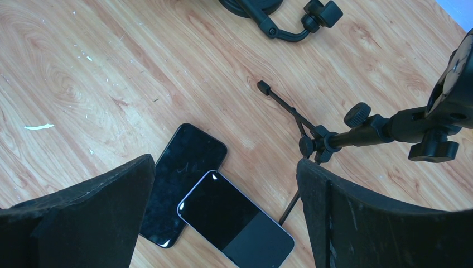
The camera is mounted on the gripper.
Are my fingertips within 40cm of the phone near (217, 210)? yep
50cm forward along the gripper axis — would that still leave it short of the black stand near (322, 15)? nope
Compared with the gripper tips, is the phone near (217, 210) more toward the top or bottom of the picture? bottom
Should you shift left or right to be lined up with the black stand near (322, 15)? right
